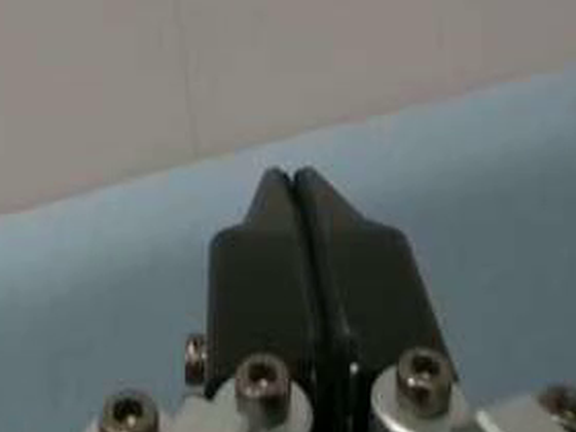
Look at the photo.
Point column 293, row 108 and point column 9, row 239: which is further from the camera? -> point column 293, row 108
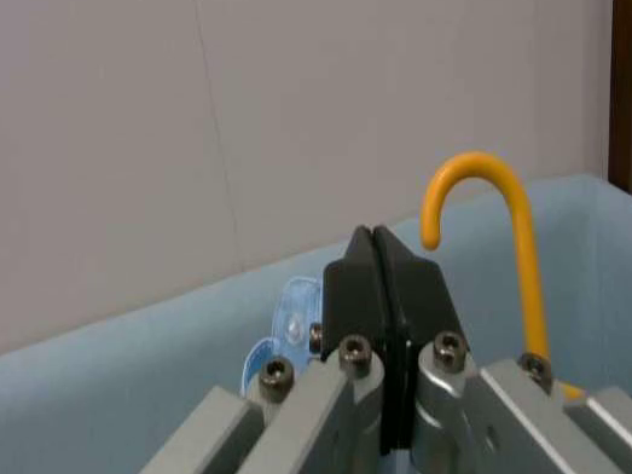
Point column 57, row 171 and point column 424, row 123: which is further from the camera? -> point column 424, row 123
